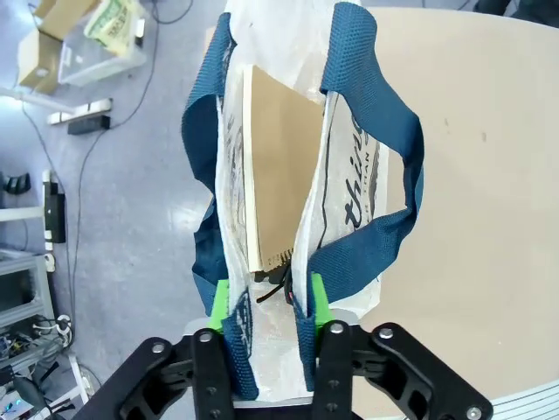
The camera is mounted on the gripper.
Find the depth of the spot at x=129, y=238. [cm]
Its depth is about 156.4 centimeters.
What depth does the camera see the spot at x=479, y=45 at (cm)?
34.0 centimeters.
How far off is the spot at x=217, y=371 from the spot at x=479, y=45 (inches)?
It's about 19.4 inches.
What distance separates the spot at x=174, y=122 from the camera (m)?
About 1.453 meters.
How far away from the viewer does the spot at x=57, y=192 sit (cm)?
Approximately 164.4 centimeters.
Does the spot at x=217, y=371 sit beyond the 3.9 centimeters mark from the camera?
Yep
